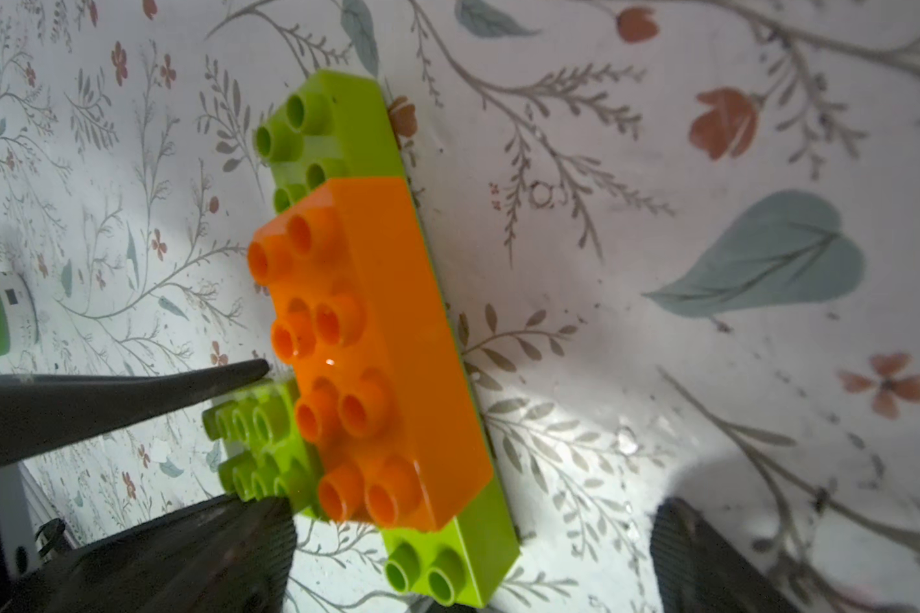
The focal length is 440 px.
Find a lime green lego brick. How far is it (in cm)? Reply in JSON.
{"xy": [453, 563], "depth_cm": 10.6}
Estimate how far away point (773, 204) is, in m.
0.078
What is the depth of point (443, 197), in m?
0.116
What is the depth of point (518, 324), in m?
0.110
